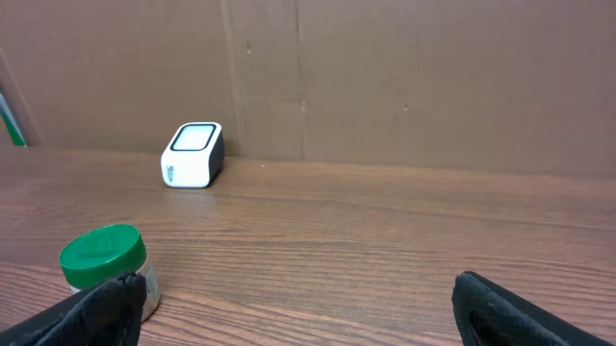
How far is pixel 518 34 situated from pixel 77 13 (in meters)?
0.85

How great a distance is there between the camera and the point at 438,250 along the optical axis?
38.6cm

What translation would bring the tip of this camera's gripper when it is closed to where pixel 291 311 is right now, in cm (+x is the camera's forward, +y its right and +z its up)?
(21.6, -1.4, -10.6)

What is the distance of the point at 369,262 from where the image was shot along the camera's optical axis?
14.62 inches

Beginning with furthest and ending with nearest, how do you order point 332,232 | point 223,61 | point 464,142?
point 223,61, point 464,142, point 332,232

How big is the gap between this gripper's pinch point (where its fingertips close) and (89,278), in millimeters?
252

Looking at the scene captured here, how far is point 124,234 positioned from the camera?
0.30 m

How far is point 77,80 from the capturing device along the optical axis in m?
0.75

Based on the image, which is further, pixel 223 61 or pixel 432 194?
pixel 223 61

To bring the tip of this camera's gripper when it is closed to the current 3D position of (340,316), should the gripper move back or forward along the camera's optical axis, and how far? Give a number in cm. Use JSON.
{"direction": "forward", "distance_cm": 20.9}

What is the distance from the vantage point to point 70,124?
0.82 metres

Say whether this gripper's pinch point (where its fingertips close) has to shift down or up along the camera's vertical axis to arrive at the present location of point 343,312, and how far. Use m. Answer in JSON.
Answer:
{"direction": "down", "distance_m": 0.105}

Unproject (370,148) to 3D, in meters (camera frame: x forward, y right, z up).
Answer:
(0.617, 0.128, 0.046)

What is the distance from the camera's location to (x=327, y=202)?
19.76 inches

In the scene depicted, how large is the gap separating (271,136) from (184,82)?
0.22m

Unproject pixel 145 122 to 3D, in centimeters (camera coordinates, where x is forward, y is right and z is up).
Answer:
(73.6, -37.8, 11.6)

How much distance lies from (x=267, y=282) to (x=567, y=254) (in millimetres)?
356

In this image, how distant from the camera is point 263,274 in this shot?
1.183 ft

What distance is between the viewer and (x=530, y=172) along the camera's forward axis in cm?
56.1

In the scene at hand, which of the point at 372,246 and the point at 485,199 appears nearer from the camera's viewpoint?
the point at 372,246

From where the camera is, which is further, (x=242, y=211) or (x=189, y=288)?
(x=242, y=211)

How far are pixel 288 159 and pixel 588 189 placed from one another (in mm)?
527

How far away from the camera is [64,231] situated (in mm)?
458

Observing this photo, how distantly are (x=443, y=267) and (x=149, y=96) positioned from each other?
67.7cm

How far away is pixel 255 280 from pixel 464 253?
0.25 metres

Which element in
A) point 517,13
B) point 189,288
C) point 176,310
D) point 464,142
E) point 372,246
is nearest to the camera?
point 176,310

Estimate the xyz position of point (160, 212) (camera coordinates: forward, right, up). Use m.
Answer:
(0.494, -0.230, -0.066)
